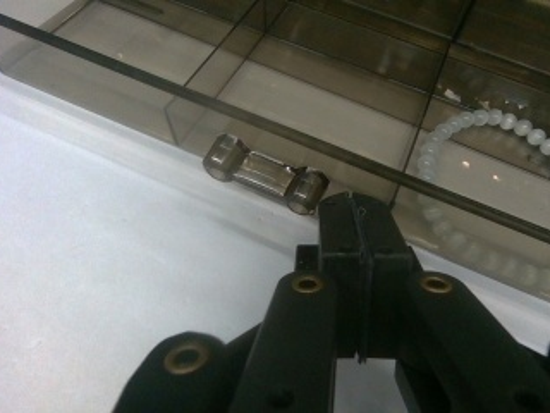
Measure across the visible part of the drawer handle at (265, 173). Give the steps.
Actual size ≈ 2.9 cm
Endpoints: (210, 150), (320, 197)
Size in the image = √((320 - 210)² + (197 - 150)²) = 120 px
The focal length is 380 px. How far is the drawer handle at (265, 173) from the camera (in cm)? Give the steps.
Depth = focal length × actual size / size in the image = 380 × 2.9 / 120 = 9.2 cm
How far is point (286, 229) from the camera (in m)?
0.118
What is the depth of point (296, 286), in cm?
6.6
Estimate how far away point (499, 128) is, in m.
0.143
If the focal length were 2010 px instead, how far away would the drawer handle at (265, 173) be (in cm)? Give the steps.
Depth = focal length × actual size / size in the image = 2010 × 2.9 / 120 = 48.6 cm
